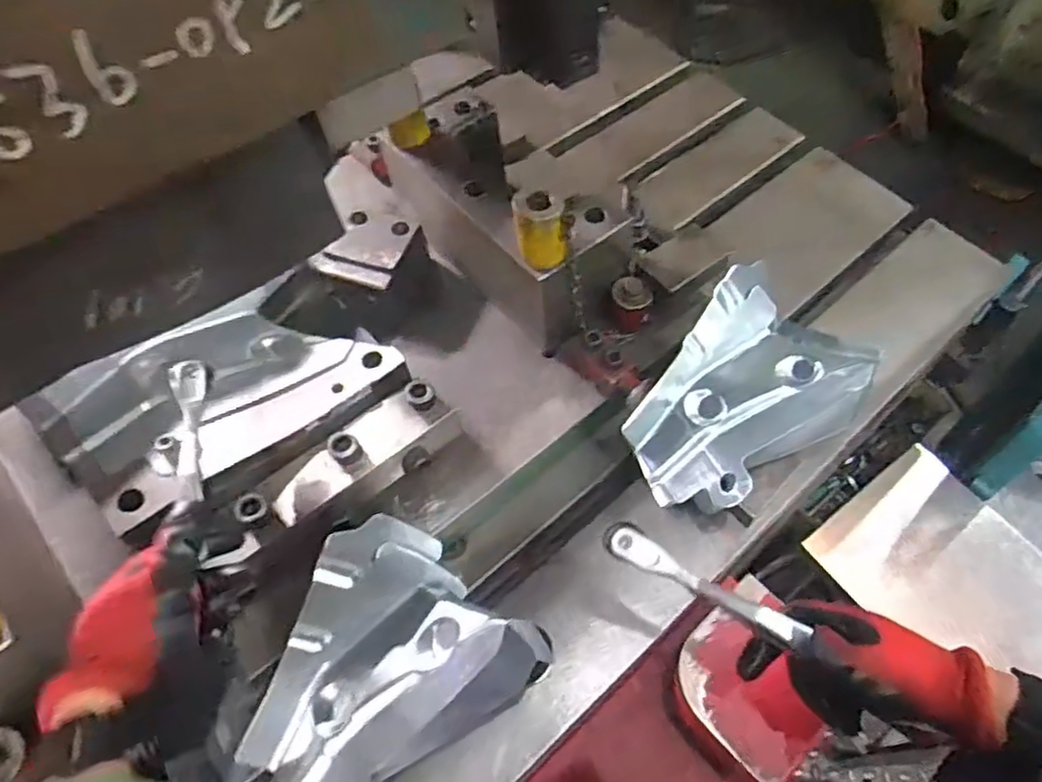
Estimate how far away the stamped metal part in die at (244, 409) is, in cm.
55.0
